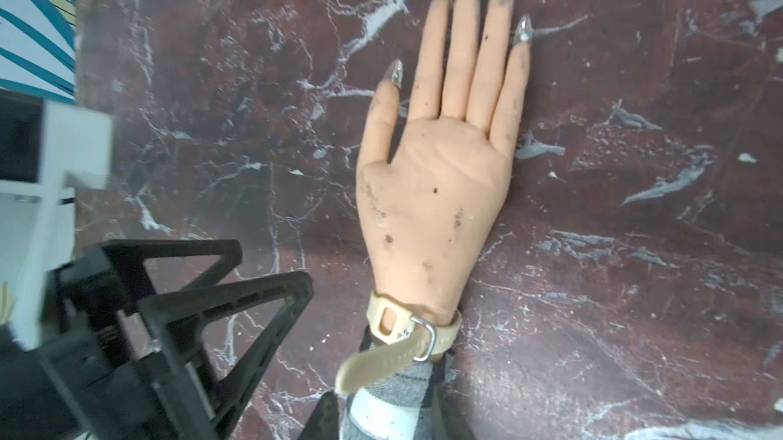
Centering the tool tip on the thin cream rubbery wristwatch calls for a sideways translation of 1.4 centimetres to the right.
The approach-axis offset between the TCP and the thin cream rubbery wristwatch is 5.2 centimetres.
